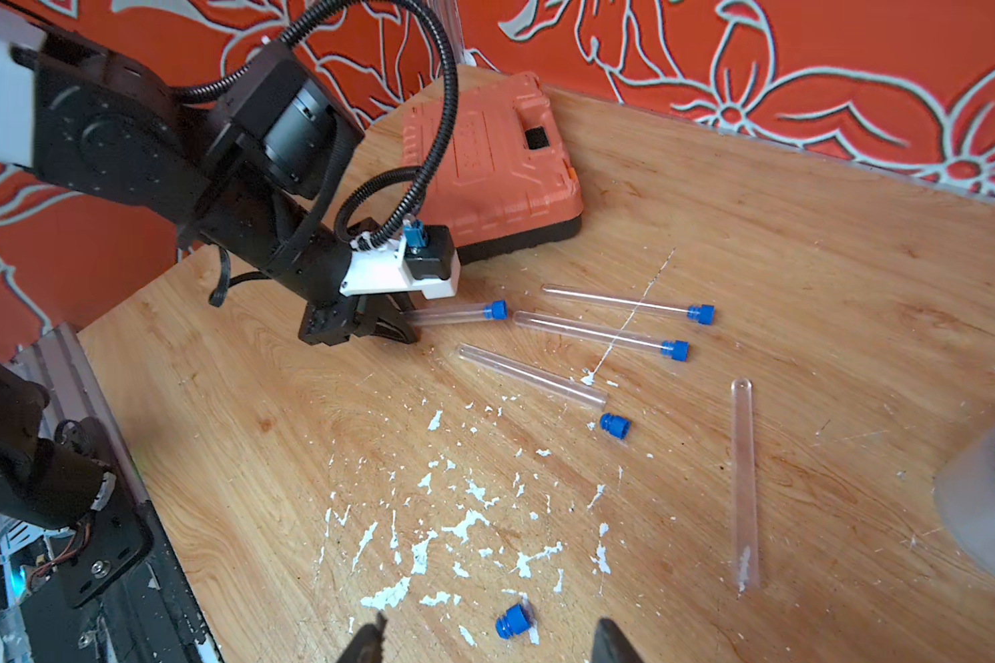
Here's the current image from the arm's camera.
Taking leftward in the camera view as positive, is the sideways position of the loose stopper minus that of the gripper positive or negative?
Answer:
Negative.
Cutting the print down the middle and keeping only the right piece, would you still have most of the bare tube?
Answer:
Yes.
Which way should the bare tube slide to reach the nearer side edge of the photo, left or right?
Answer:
Right.
